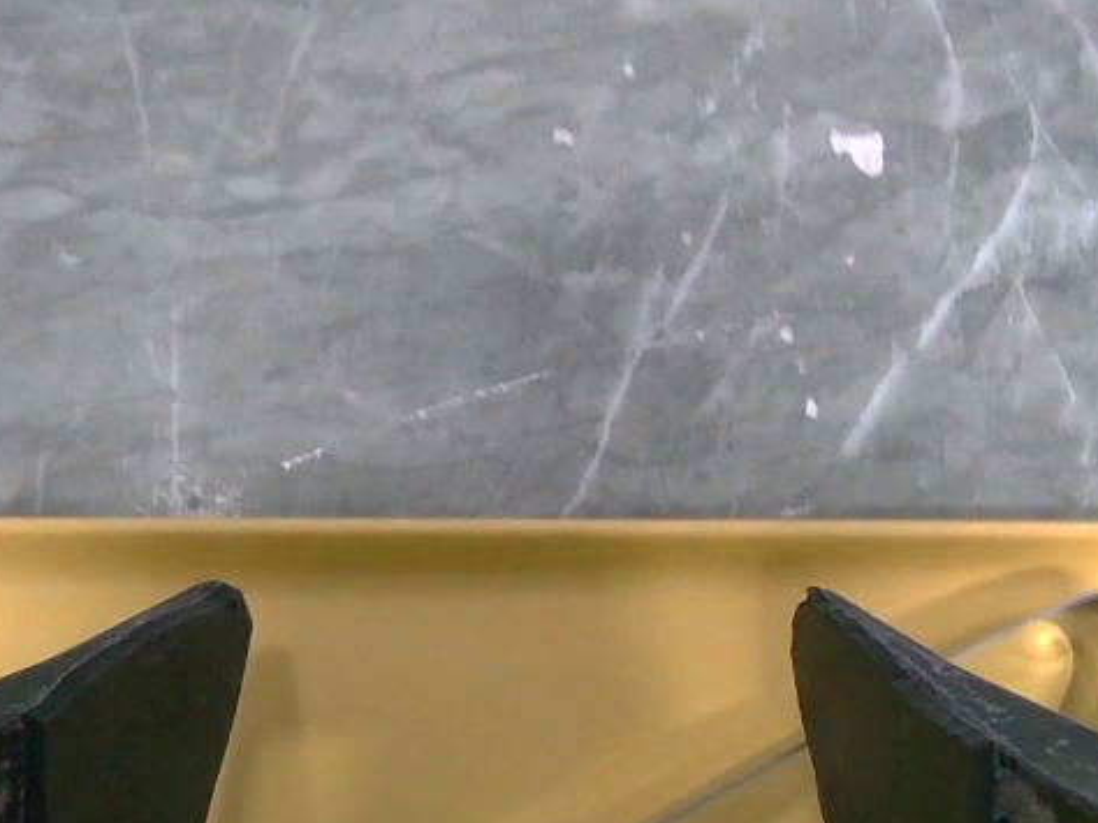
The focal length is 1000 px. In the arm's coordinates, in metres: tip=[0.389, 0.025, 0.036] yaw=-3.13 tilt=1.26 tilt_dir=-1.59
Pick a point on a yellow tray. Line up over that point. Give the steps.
Yellow tray: pixel (513, 675)
Spot straight below the gripper: (507, 631)
Offset right in the picture ≈ 0.001 m
Offset up in the picture ≈ -0.007 m
Picture right, in the arm's axes = (cos(yaw), sin(yaw)) = (cos(-3.13), sin(-3.13)) = (-1.000, -0.012)
Picture up, in the arm's axes = (-sin(yaw), cos(yaw)) = (0.012, -1.000)
Move = offset right × picture right + offset up × picture up = 0.001 × (-1.000, -0.012) + (-0.007) × (0.012, -1.000) = (-0.001, 0.007) m
Target = tip + move = (0.389, 0.025) + (-0.001, 0.007) = (0.388, 0.032) m
Distance to move = √((-0.001)² + 0.007²) = 0.007 m
Lined up before the move (within 0.02 m)? 0.007 < 0.02, so yes
